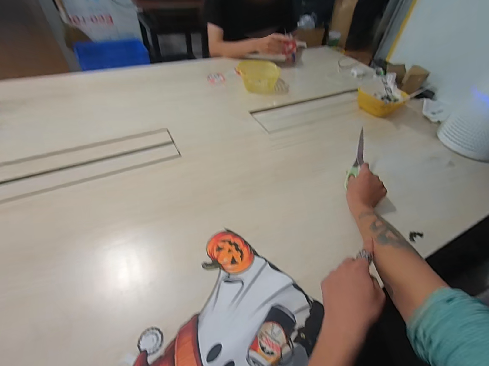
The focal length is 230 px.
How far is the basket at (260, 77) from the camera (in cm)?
100.3
